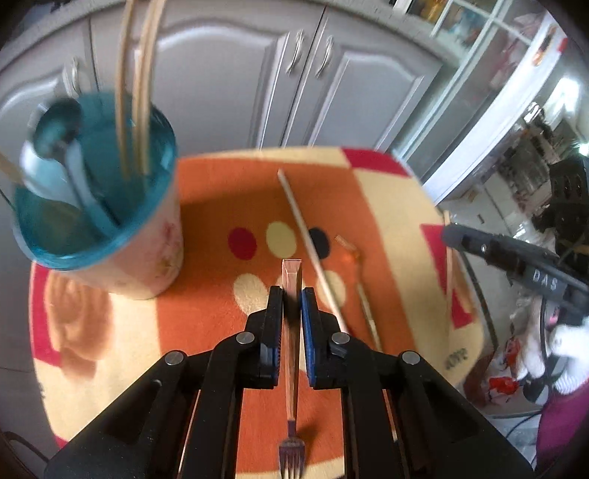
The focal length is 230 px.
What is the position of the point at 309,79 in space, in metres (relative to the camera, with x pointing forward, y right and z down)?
(0.438, 0.036, -0.370)

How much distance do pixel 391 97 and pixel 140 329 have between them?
2.530 feet

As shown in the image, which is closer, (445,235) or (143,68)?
(143,68)

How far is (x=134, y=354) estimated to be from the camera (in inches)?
5.71

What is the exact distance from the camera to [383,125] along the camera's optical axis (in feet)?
2.161

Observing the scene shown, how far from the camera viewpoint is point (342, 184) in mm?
301

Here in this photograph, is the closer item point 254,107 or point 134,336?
point 134,336

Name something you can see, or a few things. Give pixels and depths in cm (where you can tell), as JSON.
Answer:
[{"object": "fork", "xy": [292, 369], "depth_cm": 12.0}, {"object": "cup", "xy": [107, 220], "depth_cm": 11.4}, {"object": "bench", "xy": [387, 190], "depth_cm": 32.1}, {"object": "white knitted glove", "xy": [575, 346]}]

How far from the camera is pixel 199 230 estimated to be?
0.715 ft

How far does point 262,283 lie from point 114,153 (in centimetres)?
17.3

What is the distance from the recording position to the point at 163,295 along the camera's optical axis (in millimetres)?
179

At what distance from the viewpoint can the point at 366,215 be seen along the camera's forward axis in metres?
0.285

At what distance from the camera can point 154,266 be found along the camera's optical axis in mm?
130

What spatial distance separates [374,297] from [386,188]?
6.84 inches

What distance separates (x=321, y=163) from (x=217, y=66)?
0.302 metres

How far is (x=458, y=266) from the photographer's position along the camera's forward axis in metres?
0.292

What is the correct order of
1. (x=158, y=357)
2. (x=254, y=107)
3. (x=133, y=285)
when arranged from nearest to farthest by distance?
(x=133, y=285) → (x=158, y=357) → (x=254, y=107)

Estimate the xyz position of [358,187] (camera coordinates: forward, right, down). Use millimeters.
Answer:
(307, 89, -73)
